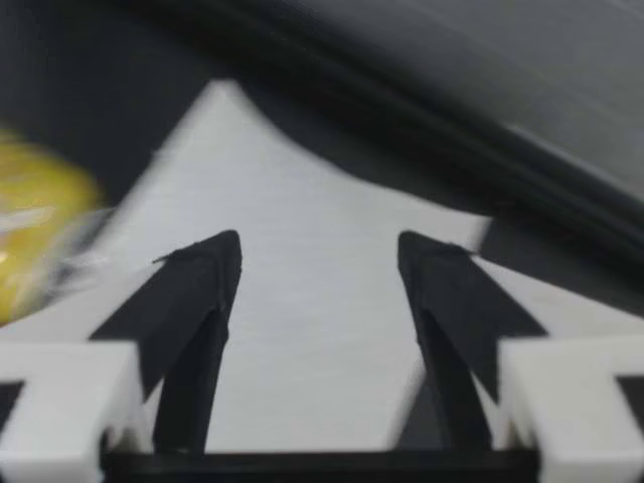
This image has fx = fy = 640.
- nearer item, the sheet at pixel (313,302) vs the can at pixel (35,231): the can
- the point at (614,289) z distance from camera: 13.2 inches
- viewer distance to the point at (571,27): 12.9 inches
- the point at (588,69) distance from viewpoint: 13.4 inches
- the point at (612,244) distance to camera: 13.6 inches
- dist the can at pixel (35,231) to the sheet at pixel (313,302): 4.8 inches
